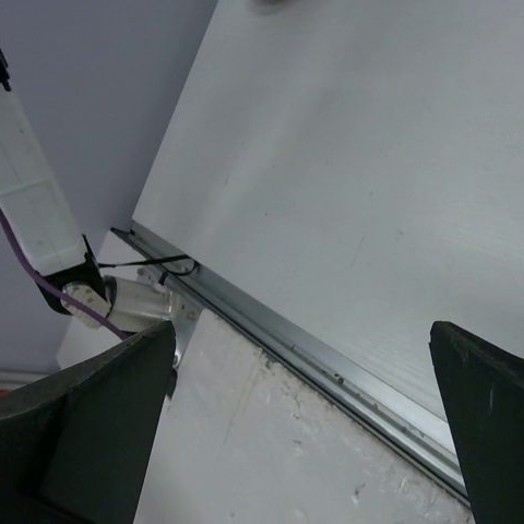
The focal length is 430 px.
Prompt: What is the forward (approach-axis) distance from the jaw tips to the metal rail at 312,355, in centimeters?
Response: 11.9

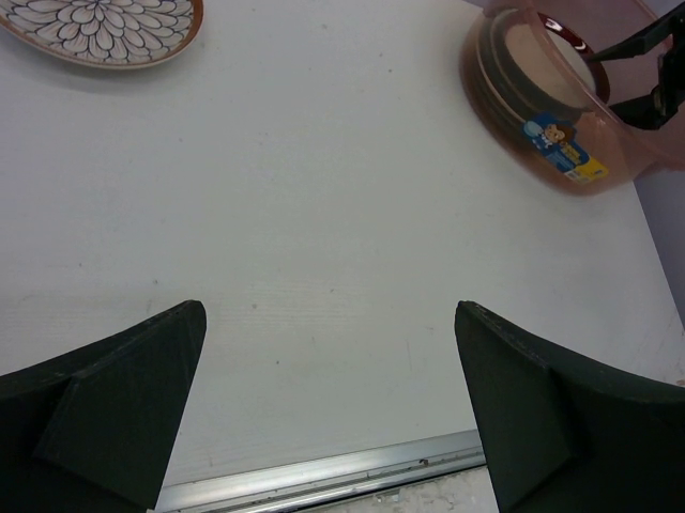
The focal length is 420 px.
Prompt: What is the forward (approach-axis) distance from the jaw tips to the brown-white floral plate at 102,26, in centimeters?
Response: 36.7

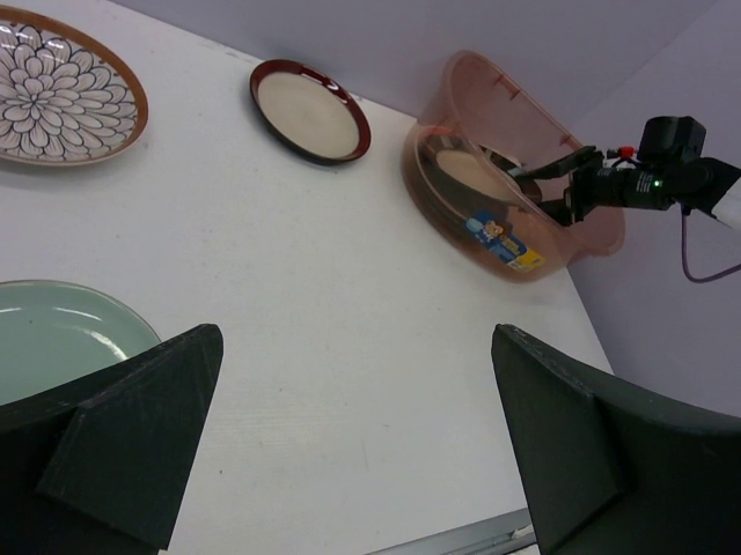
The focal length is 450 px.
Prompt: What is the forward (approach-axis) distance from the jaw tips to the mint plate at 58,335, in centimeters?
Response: 11.6

